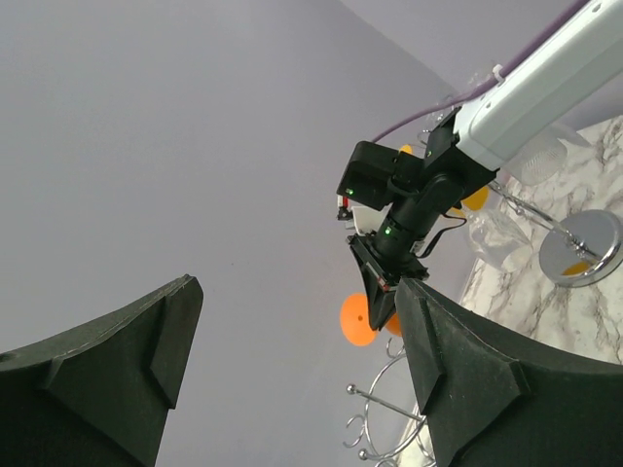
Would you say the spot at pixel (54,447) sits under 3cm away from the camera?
no
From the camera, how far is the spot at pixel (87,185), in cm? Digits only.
66.0
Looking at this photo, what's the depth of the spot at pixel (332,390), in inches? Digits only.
30.8
